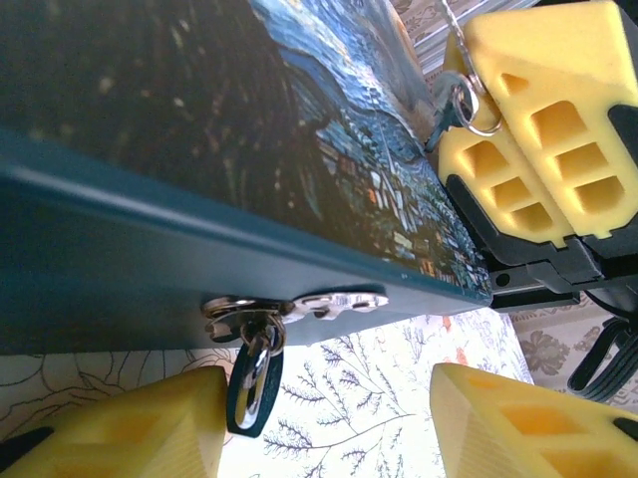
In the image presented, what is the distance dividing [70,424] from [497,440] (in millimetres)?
70

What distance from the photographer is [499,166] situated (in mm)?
106

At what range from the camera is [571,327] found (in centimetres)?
57.4

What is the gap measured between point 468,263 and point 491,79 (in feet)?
0.162

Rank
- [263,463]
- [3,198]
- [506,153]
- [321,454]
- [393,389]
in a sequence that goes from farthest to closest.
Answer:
[393,389], [321,454], [263,463], [506,153], [3,198]

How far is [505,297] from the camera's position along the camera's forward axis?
15.7 cm

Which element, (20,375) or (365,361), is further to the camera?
(365,361)

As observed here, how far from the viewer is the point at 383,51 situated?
0.112 m

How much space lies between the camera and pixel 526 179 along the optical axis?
104 millimetres

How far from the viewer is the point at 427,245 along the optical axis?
87 mm

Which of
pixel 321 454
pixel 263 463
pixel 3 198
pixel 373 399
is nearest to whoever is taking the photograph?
pixel 3 198

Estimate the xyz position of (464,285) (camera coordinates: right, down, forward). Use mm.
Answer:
(37, 12, 101)

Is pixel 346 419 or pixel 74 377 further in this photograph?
pixel 346 419

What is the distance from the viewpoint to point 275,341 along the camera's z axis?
7.8 cm

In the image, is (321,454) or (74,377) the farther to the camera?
(321,454)

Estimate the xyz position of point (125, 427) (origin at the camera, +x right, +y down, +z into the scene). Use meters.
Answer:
(-0.037, 0.035, 0.071)

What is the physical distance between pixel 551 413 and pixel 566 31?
3.26 inches

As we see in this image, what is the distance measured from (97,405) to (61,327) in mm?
16

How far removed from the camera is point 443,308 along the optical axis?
3.99 inches

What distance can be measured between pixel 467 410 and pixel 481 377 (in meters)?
0.014

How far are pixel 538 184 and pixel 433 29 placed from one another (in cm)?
66.2

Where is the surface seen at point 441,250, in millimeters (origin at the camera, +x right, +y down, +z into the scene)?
(29, 3, 94)

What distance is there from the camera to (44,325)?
65 millimetres
